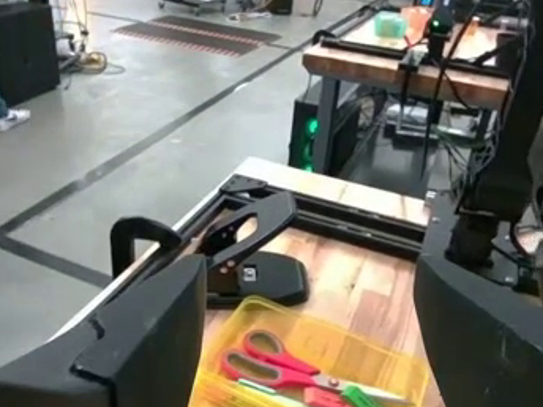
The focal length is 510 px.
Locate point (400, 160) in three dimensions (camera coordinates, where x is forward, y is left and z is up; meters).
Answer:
(2.740, -0.690, 0.234)

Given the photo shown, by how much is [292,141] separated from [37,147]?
1554 millimetres

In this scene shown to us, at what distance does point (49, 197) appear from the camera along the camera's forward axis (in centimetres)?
245.6

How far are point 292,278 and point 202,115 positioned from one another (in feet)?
9.60

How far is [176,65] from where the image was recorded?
14.197 feet

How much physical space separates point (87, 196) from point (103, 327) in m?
2.58

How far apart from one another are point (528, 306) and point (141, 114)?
351.3 cm

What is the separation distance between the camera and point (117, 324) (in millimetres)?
72

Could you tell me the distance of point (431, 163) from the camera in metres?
2.71

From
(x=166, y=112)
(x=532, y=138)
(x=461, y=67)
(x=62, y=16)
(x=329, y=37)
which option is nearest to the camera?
(x=532, y=138)

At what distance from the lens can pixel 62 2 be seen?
3993 mm

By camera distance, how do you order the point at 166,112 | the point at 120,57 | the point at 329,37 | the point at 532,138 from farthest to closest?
the point at 120,57
the point at 166,112
the point at 329,37
the point at 532,138

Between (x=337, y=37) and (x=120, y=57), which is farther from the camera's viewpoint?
(x=120, y=57)

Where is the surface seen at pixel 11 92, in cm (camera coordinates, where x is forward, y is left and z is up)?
(330.5, 169.4, 72.6)

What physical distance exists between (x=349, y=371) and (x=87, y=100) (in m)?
3.44

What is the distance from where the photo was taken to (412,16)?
217.0cm

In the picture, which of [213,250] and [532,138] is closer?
[532,138]

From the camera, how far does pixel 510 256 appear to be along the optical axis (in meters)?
0.68

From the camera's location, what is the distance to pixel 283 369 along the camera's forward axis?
20.91 inches

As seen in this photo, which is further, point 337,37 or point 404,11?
point 404,11

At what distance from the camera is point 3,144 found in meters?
2.92

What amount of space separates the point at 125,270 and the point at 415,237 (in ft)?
1.38

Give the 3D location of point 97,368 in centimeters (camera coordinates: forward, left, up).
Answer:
(6.1, 2.1, -1.9)
